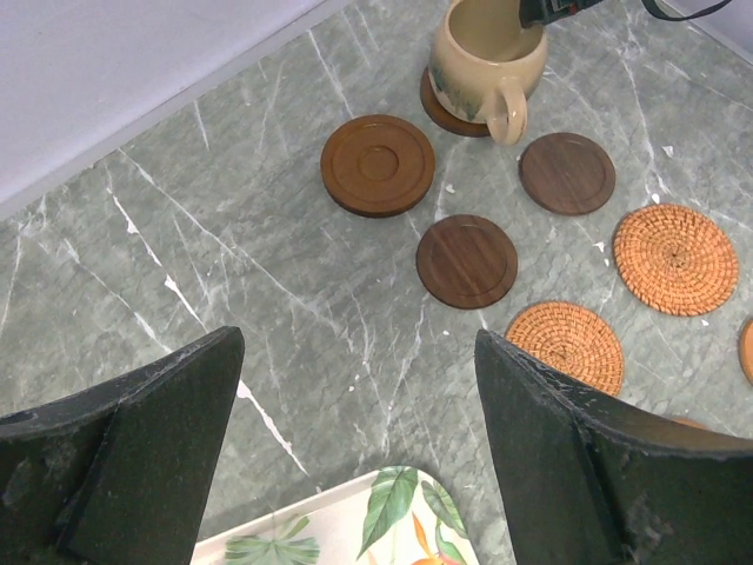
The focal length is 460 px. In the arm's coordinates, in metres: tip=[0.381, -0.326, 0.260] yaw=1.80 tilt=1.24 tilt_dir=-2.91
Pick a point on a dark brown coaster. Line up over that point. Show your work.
Dark brown coaster: pixel (466, 258)
Spot straight below the gripper: (384, 416)
Error right in the picture ≈ 0.074 m
Error up in the picture ≈ 0.135 m
Picture right, in the arm's axes = (cos(yaw), sin(yaw)) = (cos(1.80), sin(1.80)) = (-0.227, 0.974)
Picture up, in the arm's axes = (-sin(yaw), cos(yaw)) = (-0.974, -0.227)
Move = error right × picture right + error up × picture up = 0.074 × (-0.227, 0.974) + 0.135 × (-0.974, -0.227) = (-0.148, 0.041) m
Goal = tip + move = (0.381, -0.326) + (-0.148, 0.041) = (0.233, -0.285) m
Length of the move = √((-0.148)² + 0.041²) = 0.154 m
Lined up already (within 0.02 m)? 0.154 ≥ 0.02, so no
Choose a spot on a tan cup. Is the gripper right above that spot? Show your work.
Tan cup: pixel (477, 61)
Spot straight below the gripper: (384, 416)
Error right in the picture ≈ 0.075 m
Error up in the picture ≈ 0.266 m
Picture right, in the arm's axes = (cos(yaw), sin(yaw)) = (cos(1.80), sin(1.80)) = (-0.227, 0.974)
Picture up, in the arm's axes = (-sin(yaw), cos(yaw)) = (-0.974, -0.227)
Move = error right × picture right + error up × picture up = 0.075 × (-0.227, 0.974) + 0.266 × (-0.974, -0.227) = (-0.276, 0.013) m
Goal = tip + move = (0.381, -0.326) + (-0.276, 0.013) = (0.105, -0.313) m
Length of the move = √((-0.276)² + 0.013²) = 0.276 m
Lined up (within 0.02 m)? 0.276 ≥ 0.02, so no
